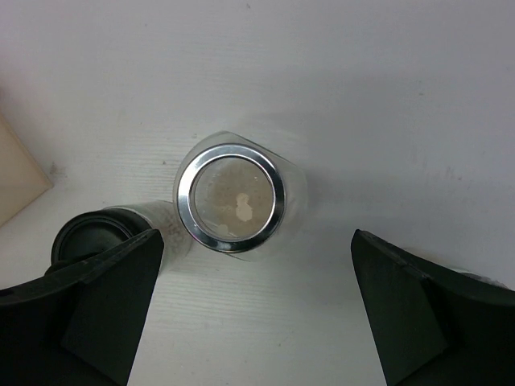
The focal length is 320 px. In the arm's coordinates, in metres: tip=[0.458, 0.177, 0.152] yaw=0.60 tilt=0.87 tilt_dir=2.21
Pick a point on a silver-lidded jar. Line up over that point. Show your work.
Silver-lidded jar: pixel (240, 199)
Spot straight below the gripper: (259, 226)
Gap right in the image ≈ -0.013 m
Gap up in the image ≈ 0.017 m
Image right, in the arm's axes = (cos(yaw), sin(yaw)) = (cos(0.60), sin(0.60)) = (0.825, 0.565)
Image up, in the arm's axes = (-sin(yaw), cos(yaw)) = (-0.565, 0.825)
Move = gap right × image right + gap up × image up = -0.013 × (0.825, 0.565) + 0.017 × (-0.565, 0.825) = (-0.020, 0.007) m
New position = tip + move = (0.458, 0.177) + (-0.020, 0.007) = (0.438, 0.184) m
Distance to move = √((-0.020)² + 0.007²) = 0.021 m
Lined up to begin with (within 0.02 m)? 0.021 ≥ 0.02, so no
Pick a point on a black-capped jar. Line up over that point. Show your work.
Black-capped jar: pixel (90, 235)
Spot straight below the gripper: (259, 226)
Gap right in the image ≈ -0.104 m
Gap up in the image ≈ -0.004 m
Image right, in the arm's axes = (cos(yaw), sin(yaw)) = (cos(0.60), sin(0.60)) = (0.825, 0.565)
Image up, in the arm's axes = (-sin(yaw), cos(yaw)) = (-0.565, 0.825)
Move = gap right × image right + gap up × image up = -0.104 × (0.825, 0.565) + (-0.004) × (-0.565, 0.825) = (-0.084, -0.062) m
New position = tip + move = (0.458, 0.177) + (-0.084, -0.062) = (0.374, 0.115) m
Distance to move = √((-0.084)² + (-0.062)²) = 0.104 m
Lined up to begin with (within 0.02 m)? 0.104 ≥ 0.02, so no
